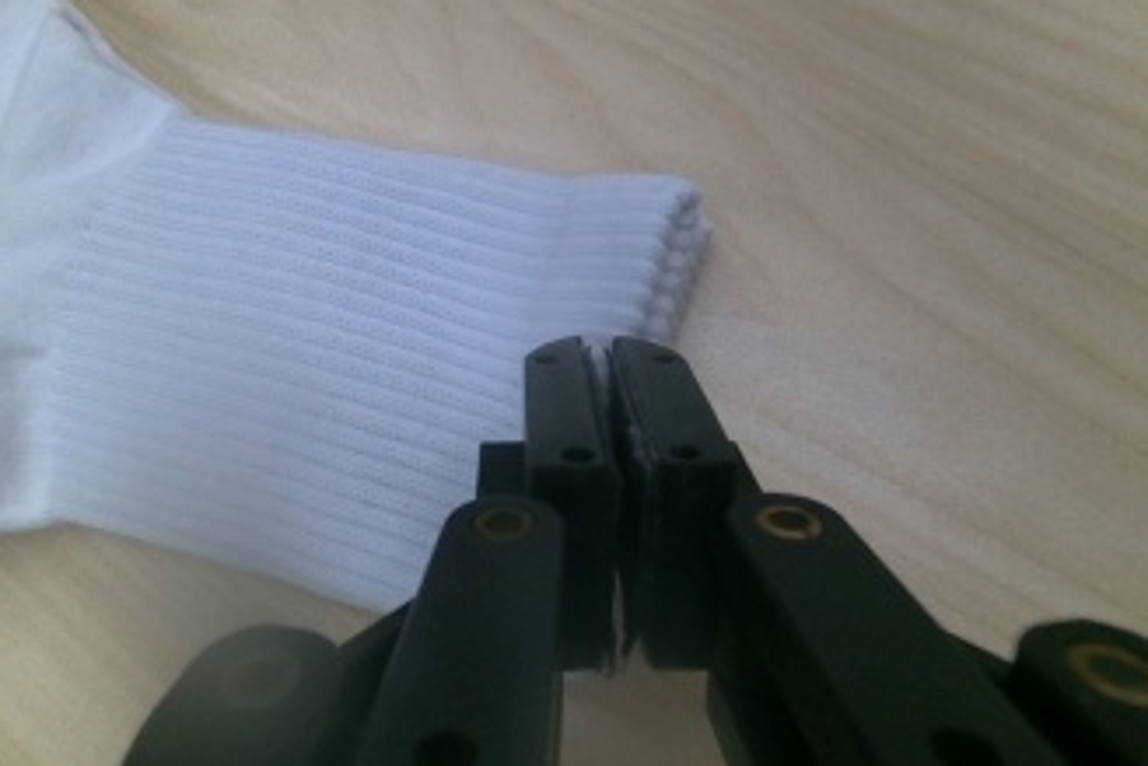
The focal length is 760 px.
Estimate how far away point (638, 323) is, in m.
0.103
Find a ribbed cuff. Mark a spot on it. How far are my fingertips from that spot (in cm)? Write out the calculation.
Where the fingertips would meet: pixel (590, 400), depth ≈ 11.2 cm
Ribbed cuff: pixel (323, 281), depth ≈ 11.8 cm
Forward = object depth - fingertip depth = 11.8 - 11.2 = 0.6 cm
Right of the fingertips ≈ -4.1 cm
Down from the fingertips ≈ -1.8 cm
Total distance = √(forward² + right² + down²) = √(0.6² + (-4.1)² + (-1.8)²) = 4.5 cm
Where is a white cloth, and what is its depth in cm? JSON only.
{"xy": [162, 327], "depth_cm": 12.3}
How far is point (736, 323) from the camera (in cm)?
12.5
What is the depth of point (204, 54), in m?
0.150
